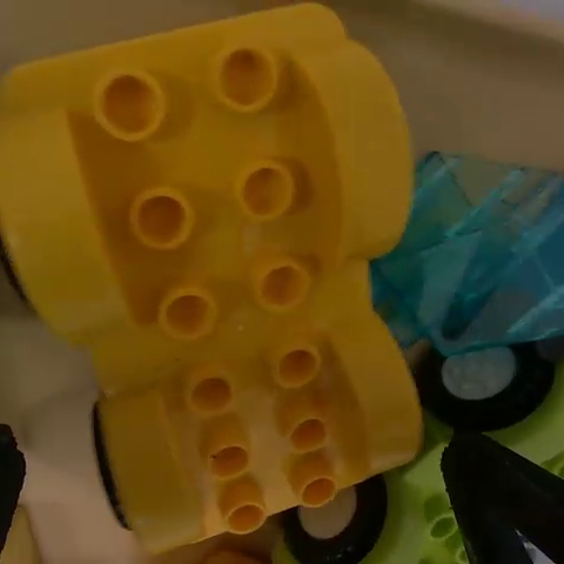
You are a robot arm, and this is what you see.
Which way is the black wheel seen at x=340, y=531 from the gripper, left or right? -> For the black wheel seen at x=340, y=531, it's right.
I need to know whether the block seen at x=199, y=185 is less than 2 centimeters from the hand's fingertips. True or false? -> False.
